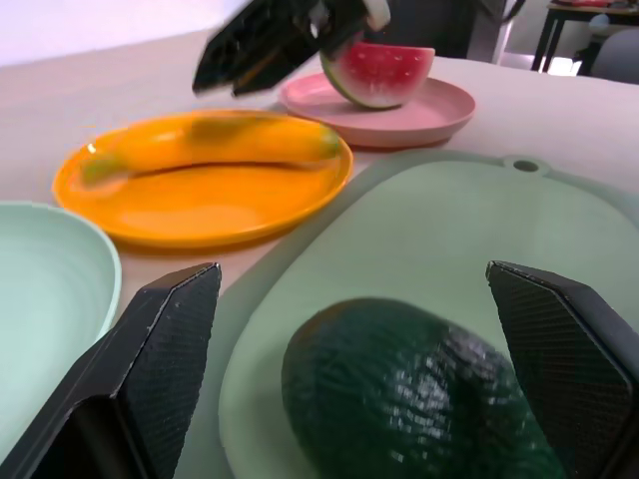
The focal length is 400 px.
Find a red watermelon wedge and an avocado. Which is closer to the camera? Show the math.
Red watermelon wedge: pixel (380, 77), depth ≈ 38.0 cm
Avocado: pixel (395, 393), depth ≈ 9.1 cm
Comparison: 9.1 < 38.0
Closer: avocado
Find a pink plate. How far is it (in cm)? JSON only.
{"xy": [442, 107], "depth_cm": 41.0}
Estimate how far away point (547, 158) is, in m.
0.33
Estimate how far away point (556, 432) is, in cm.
7.4
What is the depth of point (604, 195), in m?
0.28
